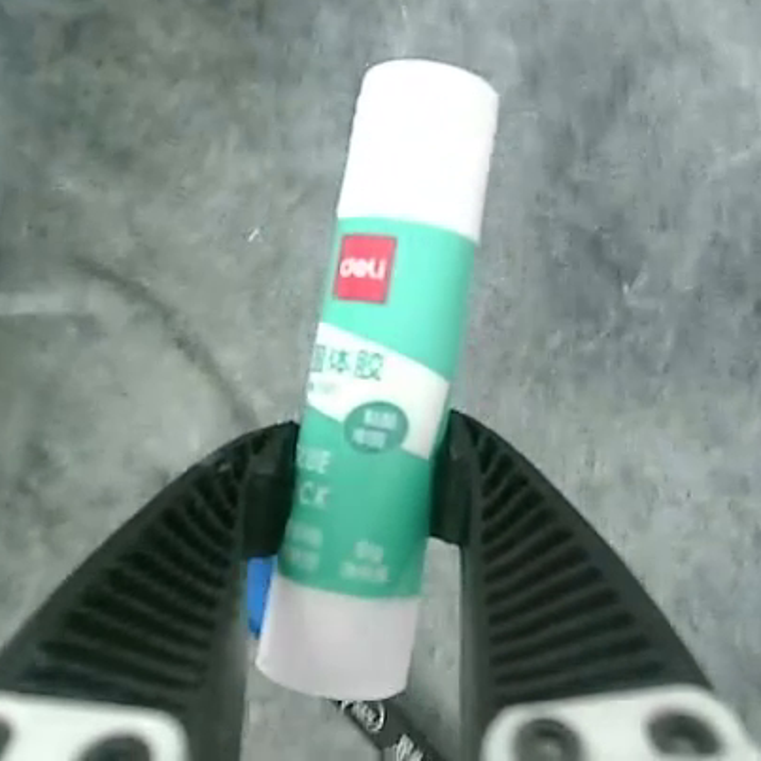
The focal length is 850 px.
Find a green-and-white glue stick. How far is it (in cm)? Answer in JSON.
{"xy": [337, 639], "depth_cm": 11.8}
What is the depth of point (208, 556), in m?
0.100
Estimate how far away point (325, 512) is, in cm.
12.0
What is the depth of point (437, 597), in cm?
20.4
